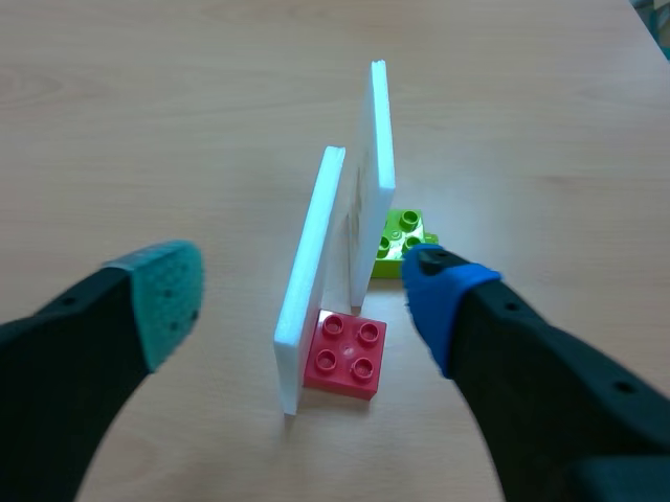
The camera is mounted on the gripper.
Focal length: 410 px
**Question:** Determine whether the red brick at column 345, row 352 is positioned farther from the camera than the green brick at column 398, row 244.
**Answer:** no

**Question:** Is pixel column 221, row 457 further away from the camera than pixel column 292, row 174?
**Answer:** no

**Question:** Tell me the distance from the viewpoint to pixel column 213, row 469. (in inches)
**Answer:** 7.0 inches

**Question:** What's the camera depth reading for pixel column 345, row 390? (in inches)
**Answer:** 7.3 inches

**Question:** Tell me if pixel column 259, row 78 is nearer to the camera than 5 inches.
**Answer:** no

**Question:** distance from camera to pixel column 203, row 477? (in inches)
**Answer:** 7.0 inches

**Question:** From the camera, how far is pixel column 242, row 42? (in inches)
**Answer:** 13.1 inches

